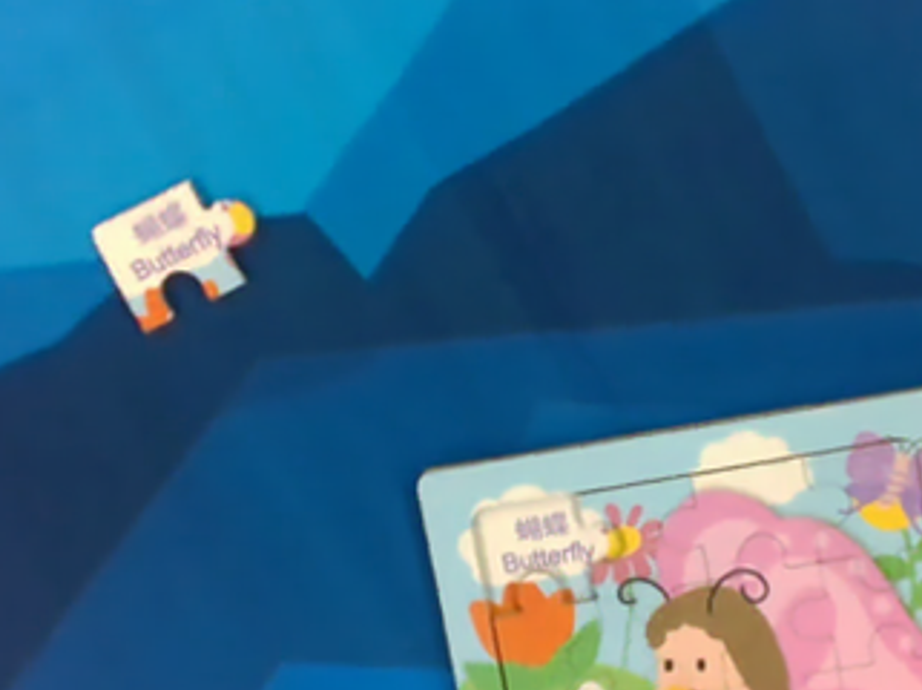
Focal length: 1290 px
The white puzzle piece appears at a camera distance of 34.0 centimetres.
